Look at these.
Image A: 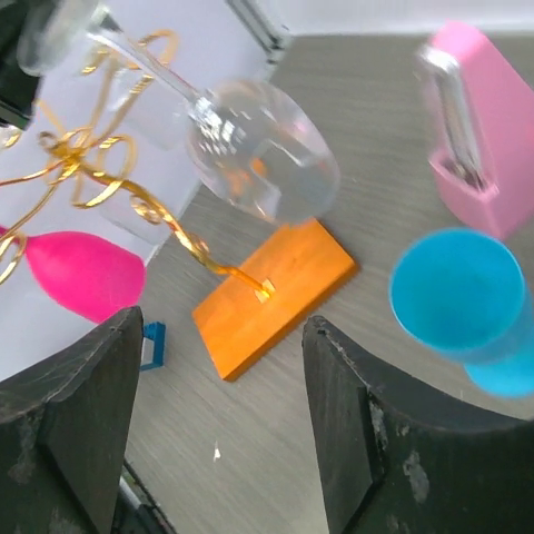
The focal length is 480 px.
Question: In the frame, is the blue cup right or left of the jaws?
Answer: right

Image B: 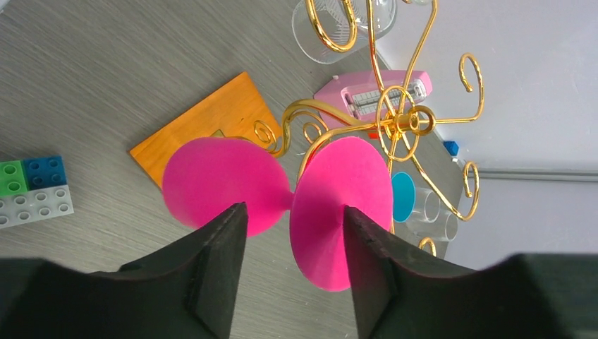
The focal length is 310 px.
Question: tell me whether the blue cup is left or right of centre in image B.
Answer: right

